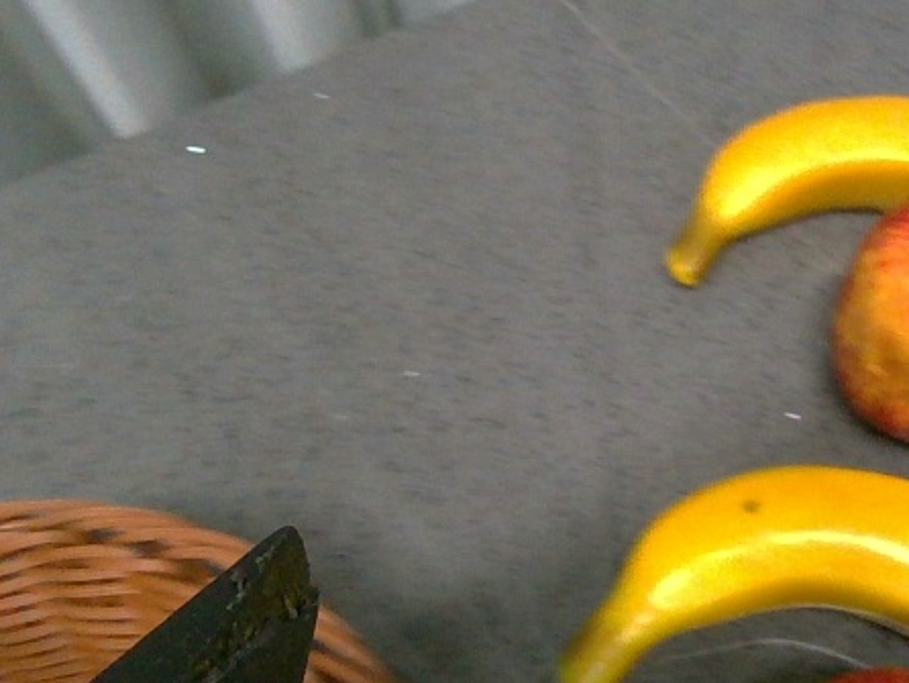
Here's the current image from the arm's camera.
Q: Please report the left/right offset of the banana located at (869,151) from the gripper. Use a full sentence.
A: The left/right displacement of the banana located at (869,151) relative to the tool tip is 10.4 centimeters to the right.
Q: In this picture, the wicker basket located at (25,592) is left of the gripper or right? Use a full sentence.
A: In this image, the wicker basket located at (25,592) sits on the gripper's left.
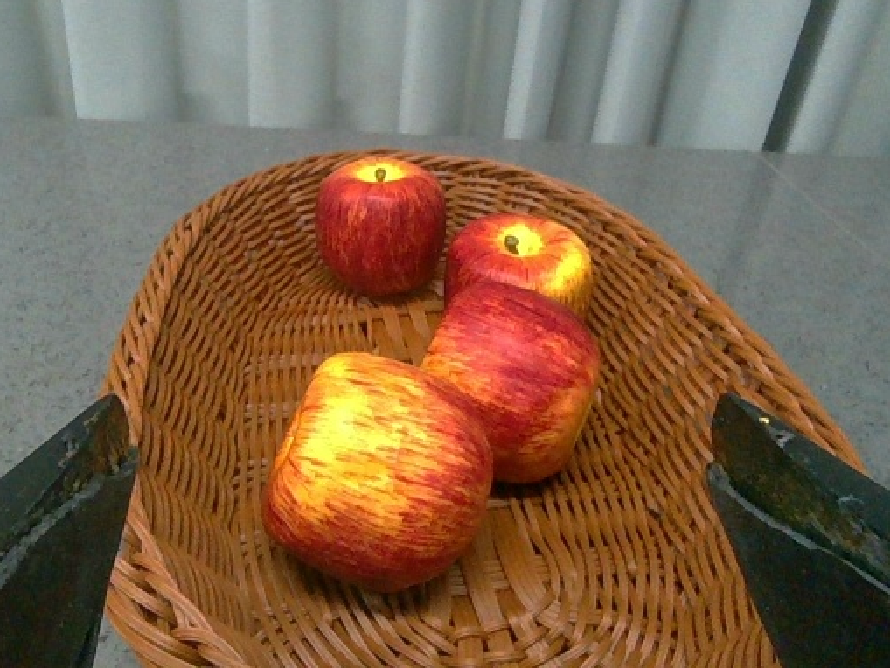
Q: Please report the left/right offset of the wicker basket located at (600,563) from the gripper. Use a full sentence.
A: The left/right displacement of the wicker basket relative to the tool tip is 7.9 centimeters to the right.
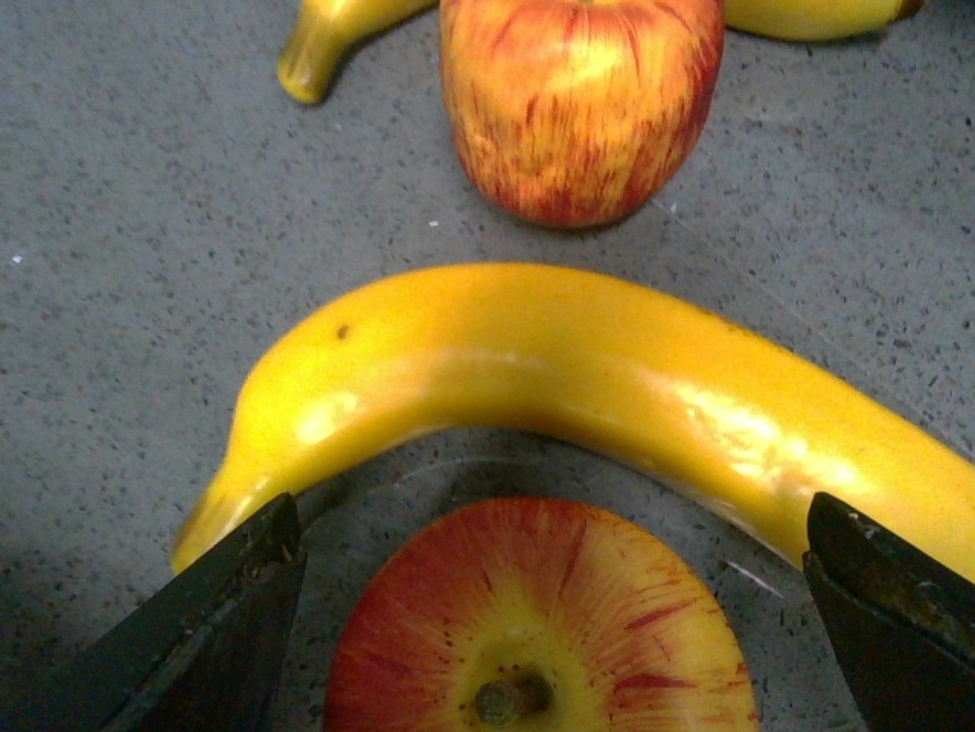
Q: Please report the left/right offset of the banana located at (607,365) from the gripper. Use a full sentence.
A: The left/right displacement of the banana located at (607,365) relative to the tool tip is 1.6 centimeters to the right.
